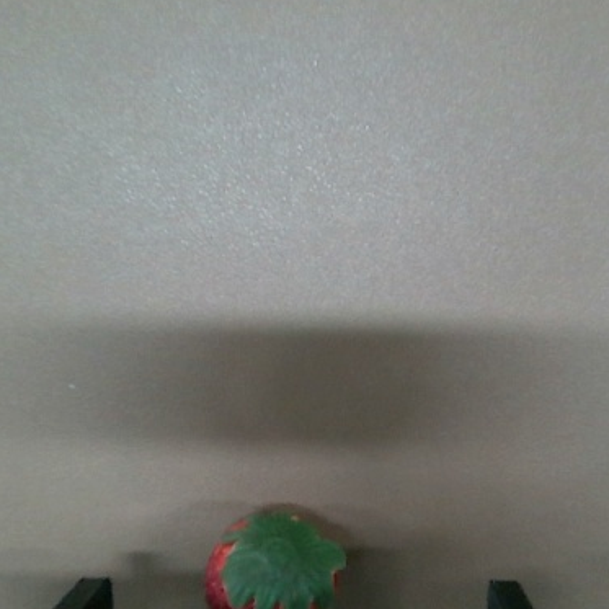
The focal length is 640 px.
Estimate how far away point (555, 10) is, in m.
0.149
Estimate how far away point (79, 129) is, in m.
0.148
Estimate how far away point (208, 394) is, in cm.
15.8
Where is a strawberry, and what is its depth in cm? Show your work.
Position in the image: (273, 568)
Edge pixels: (210, 562), (330, 603)
Size in pixels = √((330 - 210)² + (603 - 562)²) = 127 px
Physical size ≈ 3.1 cm
Depth = focal length × physical size / size in pixels = 640 × 3.1 / 127 = 15.6 cm
